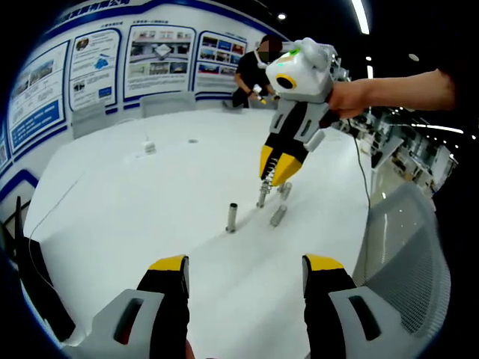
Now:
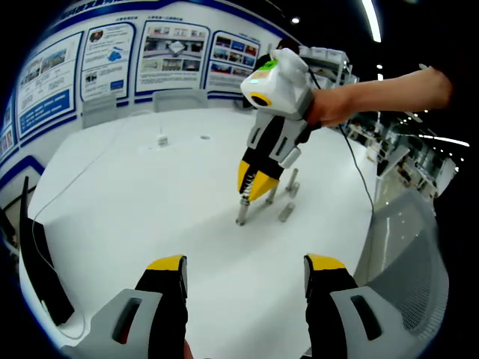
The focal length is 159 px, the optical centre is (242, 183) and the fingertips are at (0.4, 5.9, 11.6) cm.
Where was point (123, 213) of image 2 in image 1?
[114, 226]
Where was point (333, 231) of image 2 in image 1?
[329, 231]
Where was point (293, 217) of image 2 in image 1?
[287, 219]
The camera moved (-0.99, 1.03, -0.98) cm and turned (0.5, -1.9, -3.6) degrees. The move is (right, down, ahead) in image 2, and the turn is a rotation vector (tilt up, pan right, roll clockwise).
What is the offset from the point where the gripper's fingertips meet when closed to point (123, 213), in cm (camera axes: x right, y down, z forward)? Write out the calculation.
Same point in image 1: (114, 226)
Lens distortion: too large to triangulate
Depth by eye: about 22.6 cm
Right of the camera: about -21.9 cm
Down from the camera: about 5.5 cm
From the fingertips = (right, down, depth) - fingertips = (-21.9, 5.5, 22.6) - (0.4, 5.9, 11.6) = (-22.3, -0.4, 11.0) cm
If I closed now, would that point be between the fingertips? no
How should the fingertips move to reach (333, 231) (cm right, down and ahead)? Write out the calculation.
Same point in image 1: (329, 231)
Lens distortion: too large to triangulate
Depth by eye: about 28.3 cm
Right of the camera: about 18.9 cm
Down from the camera: about 10.0 cm
From the fingertips = (right, down, depth) - fingertips = (18.9, 10.0, 28.3) - (0.4, 5.9, 11.6) = (18.5, 4.1, 16.7) cm
If I closed now, would that point be between the fingertips? no
